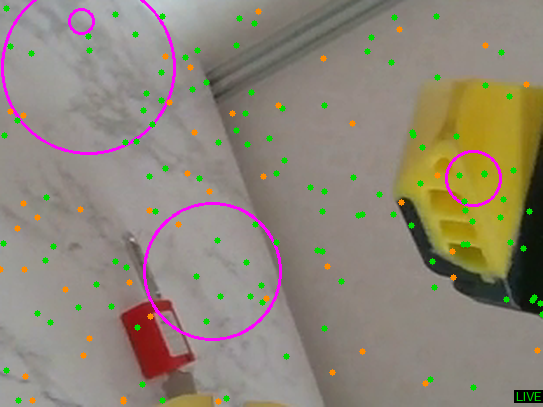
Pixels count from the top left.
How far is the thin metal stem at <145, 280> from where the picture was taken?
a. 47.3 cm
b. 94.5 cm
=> a. 47.3 cm
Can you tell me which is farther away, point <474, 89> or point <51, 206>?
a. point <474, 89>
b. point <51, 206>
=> b. point <51, 206>
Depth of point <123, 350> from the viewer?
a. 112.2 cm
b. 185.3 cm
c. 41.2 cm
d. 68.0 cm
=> c. 41.2 cm
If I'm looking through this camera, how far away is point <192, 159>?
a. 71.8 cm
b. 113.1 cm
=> a. 71.8 cm
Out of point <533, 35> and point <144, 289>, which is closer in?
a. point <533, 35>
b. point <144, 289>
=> b. point <144, 289>
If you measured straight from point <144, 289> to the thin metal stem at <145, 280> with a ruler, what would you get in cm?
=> 0.6 cm.
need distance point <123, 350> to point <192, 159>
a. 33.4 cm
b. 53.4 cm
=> a. 33.4 cm
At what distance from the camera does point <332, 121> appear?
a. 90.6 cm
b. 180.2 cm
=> a. 90.6 cm
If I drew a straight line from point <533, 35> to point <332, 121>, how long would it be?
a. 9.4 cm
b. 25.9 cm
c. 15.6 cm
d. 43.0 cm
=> b. 25.9 cm
